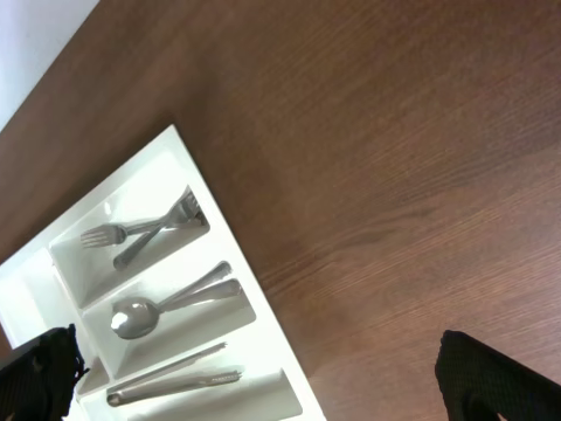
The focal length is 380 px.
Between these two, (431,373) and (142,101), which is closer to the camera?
(431,373)

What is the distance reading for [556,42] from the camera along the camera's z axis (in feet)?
1.005

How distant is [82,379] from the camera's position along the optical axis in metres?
0.526

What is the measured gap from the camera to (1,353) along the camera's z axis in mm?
636

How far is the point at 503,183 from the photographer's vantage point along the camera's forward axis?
332mm

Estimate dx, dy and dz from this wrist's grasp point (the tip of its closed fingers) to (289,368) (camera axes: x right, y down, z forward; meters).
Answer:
(0.015, 0.120, 0.276)

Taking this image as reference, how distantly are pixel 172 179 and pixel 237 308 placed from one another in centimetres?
16.8

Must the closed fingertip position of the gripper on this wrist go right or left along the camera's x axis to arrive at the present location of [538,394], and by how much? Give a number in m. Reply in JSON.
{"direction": "right", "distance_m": 0.049}

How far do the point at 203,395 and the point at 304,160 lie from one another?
0.323 meters

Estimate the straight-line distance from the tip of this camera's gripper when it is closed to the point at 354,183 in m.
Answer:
0.298

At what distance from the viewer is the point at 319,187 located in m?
0.389

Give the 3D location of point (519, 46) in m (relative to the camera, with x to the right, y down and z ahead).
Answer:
(0.191, -0.132, 0.315)

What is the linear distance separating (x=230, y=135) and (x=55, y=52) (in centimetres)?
29.3

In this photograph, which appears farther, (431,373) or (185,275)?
(185,275)

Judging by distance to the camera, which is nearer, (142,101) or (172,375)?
(142,101)

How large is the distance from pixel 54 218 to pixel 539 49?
0.604 metres

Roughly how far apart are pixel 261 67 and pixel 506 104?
0.746ft

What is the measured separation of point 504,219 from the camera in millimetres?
335

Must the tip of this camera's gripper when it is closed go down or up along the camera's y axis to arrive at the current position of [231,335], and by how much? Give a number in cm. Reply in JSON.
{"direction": "down", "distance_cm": 9.7}

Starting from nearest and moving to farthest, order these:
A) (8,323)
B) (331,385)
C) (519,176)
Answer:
(519,176), (331,385), (8,323)

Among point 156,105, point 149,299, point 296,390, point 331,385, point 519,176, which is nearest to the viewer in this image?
point 519,176

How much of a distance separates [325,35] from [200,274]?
295 mm

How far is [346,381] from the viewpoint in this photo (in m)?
0.407

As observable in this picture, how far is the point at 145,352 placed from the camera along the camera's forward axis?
0.473m

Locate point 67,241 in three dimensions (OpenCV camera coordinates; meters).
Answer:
(-0.284, 0.041, 0.484)

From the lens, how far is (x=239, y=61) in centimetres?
40.3

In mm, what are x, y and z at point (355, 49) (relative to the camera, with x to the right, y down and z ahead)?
(70, -151, 359)
